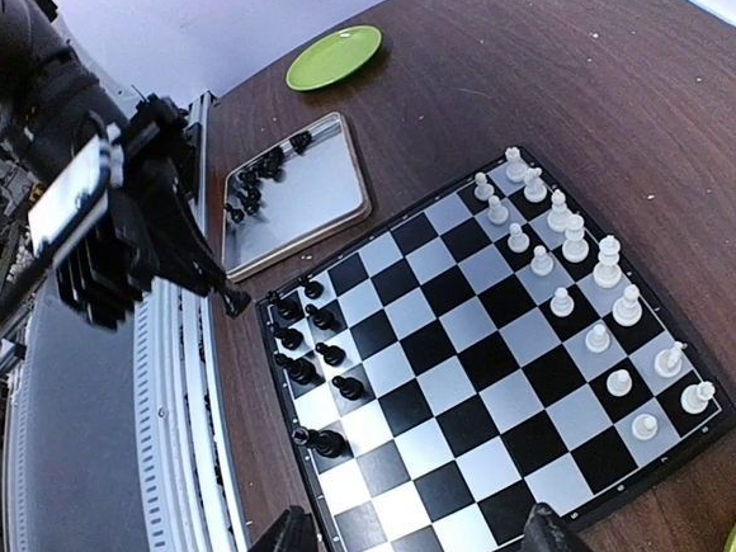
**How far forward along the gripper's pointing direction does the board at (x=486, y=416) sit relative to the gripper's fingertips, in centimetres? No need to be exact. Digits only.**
15

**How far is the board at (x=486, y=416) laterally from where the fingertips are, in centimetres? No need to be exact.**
5 to the right

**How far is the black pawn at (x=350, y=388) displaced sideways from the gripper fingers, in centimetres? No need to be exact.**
4 to the left

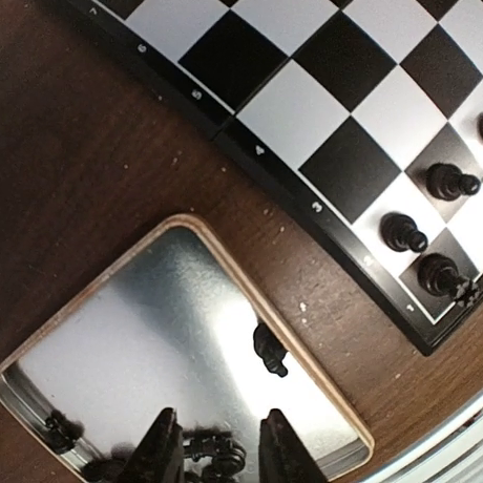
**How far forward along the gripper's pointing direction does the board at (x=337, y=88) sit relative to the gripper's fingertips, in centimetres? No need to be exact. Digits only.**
8

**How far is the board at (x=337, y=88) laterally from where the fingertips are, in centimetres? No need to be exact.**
5 to the right

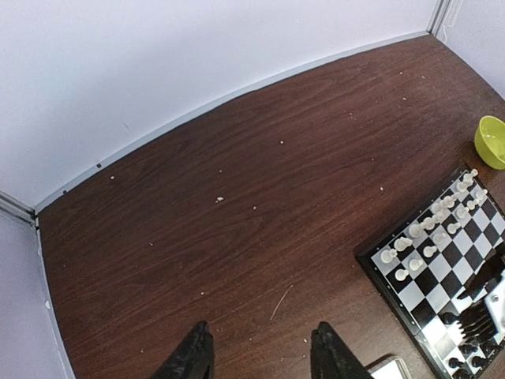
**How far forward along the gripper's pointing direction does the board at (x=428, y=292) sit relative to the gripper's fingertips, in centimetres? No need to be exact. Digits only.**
16

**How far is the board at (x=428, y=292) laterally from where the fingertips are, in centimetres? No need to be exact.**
23 to the right

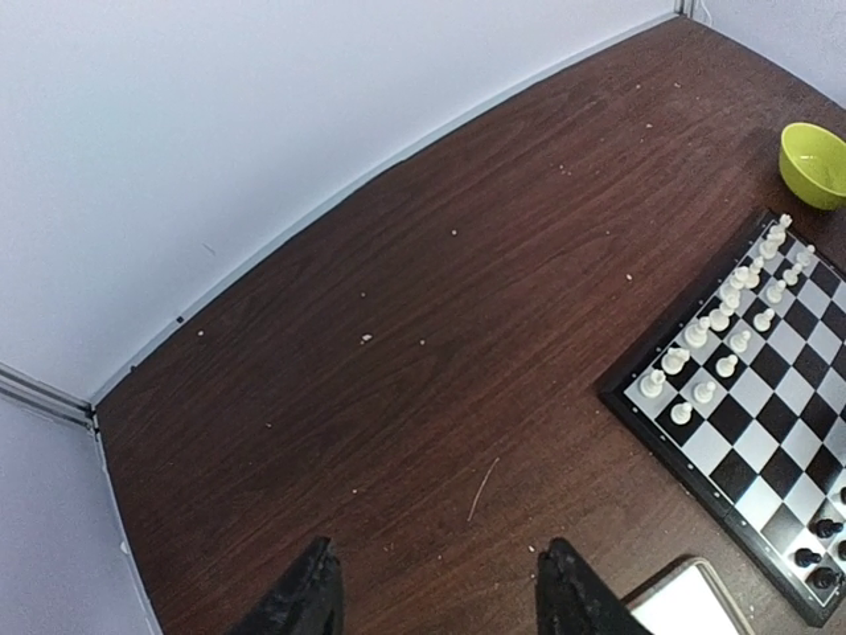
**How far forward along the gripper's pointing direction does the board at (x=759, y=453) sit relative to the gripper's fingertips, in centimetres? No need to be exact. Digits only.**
15

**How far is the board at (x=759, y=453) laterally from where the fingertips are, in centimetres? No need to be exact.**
25 to the right

